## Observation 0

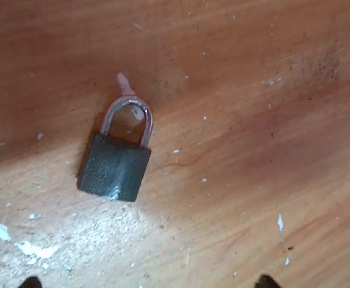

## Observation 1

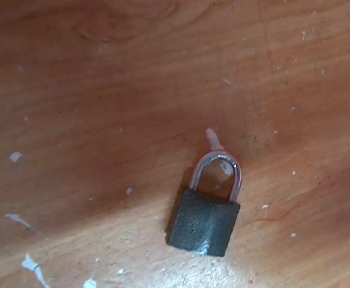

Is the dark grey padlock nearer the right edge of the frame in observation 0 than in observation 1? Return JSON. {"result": "no"}
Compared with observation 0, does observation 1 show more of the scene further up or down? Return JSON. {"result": "up"}
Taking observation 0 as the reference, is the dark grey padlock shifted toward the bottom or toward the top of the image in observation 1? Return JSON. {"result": "toward the bottom"}
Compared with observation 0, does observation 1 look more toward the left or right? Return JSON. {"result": "left"}
